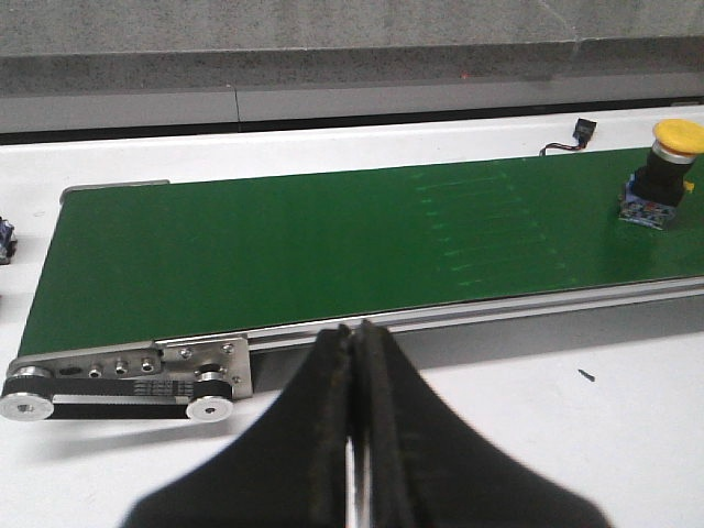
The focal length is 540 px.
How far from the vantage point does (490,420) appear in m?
0.365

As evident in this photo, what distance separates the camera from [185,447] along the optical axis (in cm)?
34.2

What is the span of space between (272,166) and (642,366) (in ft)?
1.234

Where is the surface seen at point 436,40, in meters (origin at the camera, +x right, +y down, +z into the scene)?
(0.088, -0.212, 0.575)

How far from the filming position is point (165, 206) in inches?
15.77

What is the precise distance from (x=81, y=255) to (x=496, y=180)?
1.028 ft

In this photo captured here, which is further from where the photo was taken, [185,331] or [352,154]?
[352,154]

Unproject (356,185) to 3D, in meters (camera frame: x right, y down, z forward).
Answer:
(0.003, -0.043, 0.429)

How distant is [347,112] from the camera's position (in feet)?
2.032

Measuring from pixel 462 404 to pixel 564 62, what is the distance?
42.2 centimetres

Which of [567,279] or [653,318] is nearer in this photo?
[567,279]

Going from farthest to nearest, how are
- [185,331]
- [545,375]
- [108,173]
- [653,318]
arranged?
[108,173], [653,318], [545,375], [185,331]

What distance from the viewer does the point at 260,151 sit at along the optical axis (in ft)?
1.888

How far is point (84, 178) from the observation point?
0.527 meters

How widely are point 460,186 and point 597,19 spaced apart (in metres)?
0.367

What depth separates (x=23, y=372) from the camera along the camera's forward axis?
0.971 feet

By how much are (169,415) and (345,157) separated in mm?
330

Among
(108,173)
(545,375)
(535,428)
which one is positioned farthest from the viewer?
(108,173)

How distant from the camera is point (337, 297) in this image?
0.346 meters

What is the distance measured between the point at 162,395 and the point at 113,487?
6.6cm

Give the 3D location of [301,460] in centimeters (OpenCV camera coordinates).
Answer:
(-0.6, 2.7, 6.6)

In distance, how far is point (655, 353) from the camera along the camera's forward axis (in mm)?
411

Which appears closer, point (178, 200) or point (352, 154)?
point (178, 200)
